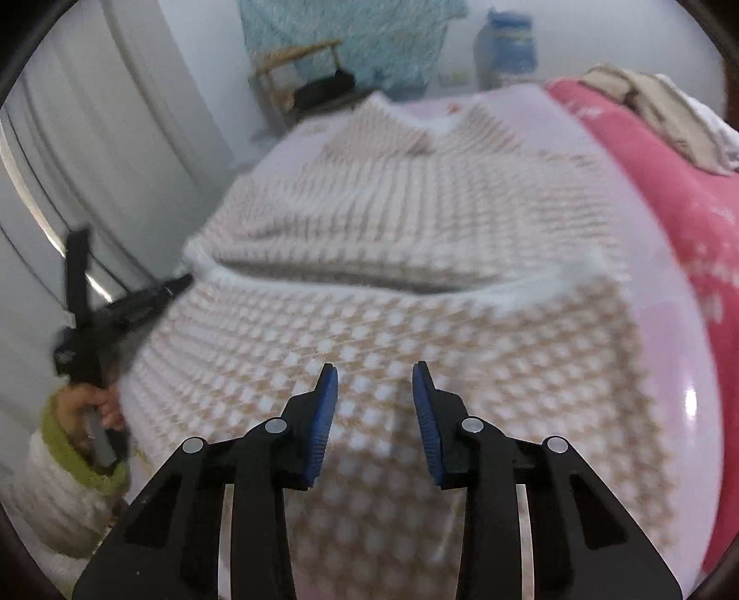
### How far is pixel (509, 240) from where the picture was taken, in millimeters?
175 mm

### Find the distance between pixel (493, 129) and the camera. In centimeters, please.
25.4 cm

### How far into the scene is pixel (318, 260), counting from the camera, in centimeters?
20.9 cm

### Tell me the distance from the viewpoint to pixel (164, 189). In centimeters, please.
111.9 cm

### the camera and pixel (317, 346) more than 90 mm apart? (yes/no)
Yes

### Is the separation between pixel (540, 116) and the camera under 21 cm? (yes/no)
No

